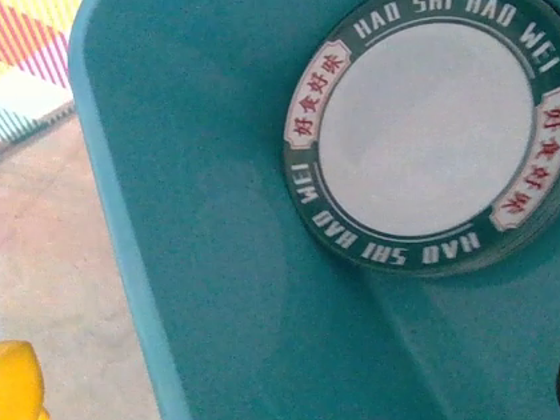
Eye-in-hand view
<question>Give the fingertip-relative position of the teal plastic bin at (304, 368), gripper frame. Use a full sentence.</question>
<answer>Shift 0.004 m to the right, 0.119 m down and 0.111 m forward.</answer>
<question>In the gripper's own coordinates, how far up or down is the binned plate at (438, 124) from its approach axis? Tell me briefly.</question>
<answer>Move the gripper 0.042 m down.</answer>
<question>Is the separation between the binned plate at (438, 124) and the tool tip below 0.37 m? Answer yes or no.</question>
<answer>Yes</answer>
